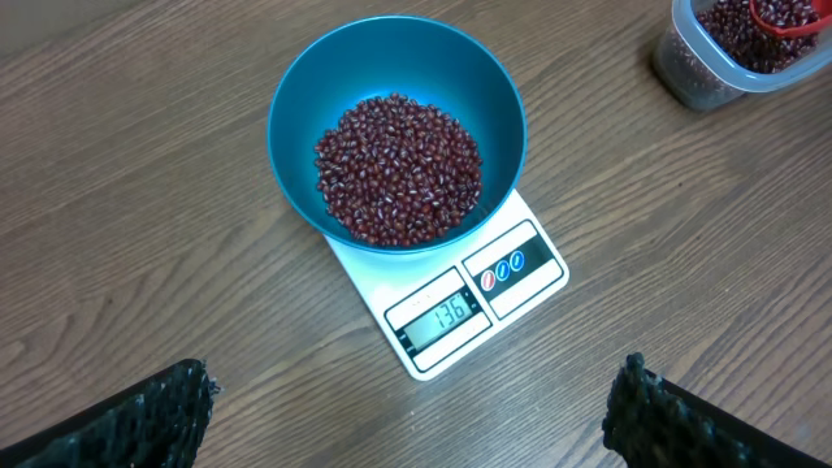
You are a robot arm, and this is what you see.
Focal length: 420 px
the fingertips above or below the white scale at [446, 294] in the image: below
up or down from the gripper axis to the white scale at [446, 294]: down
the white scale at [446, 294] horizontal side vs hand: right
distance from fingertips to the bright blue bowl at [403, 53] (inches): 11.0
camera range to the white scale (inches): 13.0
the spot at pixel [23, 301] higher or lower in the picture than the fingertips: higher
